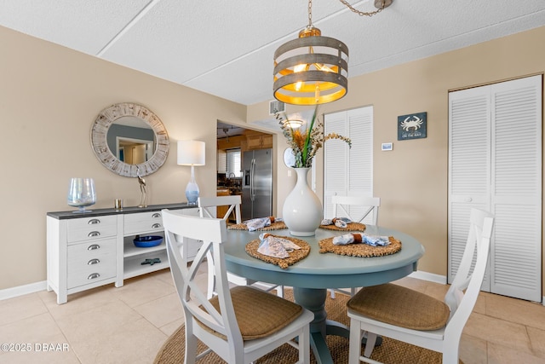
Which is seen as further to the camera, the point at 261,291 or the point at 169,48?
the point at 169,48

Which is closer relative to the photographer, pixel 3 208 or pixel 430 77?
pixel 3 208

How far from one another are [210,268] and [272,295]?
2.22 feet

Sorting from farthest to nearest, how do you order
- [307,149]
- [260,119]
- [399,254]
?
[260,119] → [307,149] → [399,254]

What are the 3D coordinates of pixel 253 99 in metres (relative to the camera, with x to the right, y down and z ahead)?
(-0.32, -1.36, 4.27)

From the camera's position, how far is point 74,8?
6.80ft

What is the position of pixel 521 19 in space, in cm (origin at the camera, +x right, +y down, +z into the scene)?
(210, -137, 218)

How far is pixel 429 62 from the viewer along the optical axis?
9.32 ft

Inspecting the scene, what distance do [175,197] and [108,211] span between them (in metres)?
1.03

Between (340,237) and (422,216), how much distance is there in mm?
2034

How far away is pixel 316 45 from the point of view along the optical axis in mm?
1405

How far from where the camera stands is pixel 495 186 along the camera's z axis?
2494 millimetres

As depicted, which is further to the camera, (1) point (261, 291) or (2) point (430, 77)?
(2) point (430, 77)

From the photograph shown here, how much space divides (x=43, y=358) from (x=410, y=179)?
11.4ft

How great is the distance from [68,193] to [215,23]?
2.14 meters

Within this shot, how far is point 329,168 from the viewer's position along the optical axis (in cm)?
363

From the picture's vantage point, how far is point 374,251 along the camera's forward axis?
118 centimetres

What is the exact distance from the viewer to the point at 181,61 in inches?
116

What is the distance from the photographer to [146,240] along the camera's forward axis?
119 inches

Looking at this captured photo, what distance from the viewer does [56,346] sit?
1689mm

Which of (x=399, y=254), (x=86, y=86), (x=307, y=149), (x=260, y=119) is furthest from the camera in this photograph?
(x=260, y=119)

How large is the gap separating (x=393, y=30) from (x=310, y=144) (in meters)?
1.64

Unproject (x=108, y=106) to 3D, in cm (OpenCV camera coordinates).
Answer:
(-187, -86, 295)
